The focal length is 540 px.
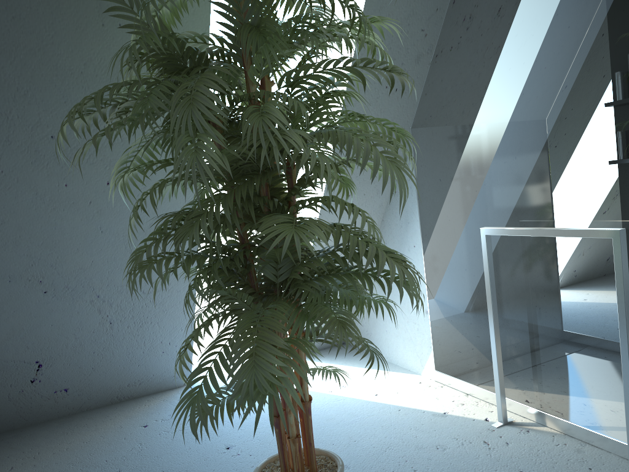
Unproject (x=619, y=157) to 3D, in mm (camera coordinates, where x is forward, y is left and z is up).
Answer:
(1847, -1034, 266)

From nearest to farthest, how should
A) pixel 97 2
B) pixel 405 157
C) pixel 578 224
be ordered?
pixel 405 157, pixel 97 2, pixel 578 224

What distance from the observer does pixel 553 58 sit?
6.64 ft

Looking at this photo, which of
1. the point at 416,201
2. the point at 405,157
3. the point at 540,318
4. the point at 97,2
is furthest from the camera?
the point at 416,201

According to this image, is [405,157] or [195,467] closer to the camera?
[405,157]

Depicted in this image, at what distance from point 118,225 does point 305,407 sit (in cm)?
131

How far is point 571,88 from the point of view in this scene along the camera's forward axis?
1973 mm

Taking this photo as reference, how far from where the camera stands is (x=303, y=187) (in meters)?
1.46

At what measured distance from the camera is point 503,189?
2.33 metres

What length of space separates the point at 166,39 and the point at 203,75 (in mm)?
219

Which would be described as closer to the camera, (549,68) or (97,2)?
(97,2)

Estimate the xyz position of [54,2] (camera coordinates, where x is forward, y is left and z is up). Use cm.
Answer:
(181, 86, 77)

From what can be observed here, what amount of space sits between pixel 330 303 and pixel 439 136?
143cm

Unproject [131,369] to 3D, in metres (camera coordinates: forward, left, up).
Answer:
(3.08, 1.04, -0.76)

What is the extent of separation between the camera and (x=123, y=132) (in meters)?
2.19

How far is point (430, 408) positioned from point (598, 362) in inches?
33.5

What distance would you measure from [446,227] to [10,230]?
1.96 m

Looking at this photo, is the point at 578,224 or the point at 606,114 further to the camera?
the point at 578,224

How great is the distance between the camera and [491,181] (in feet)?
7.83

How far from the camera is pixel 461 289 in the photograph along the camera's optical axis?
8.75ft

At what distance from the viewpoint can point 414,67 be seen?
8.59 ft

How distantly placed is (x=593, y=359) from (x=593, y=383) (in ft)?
0.31

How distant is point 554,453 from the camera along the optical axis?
208 centimetres
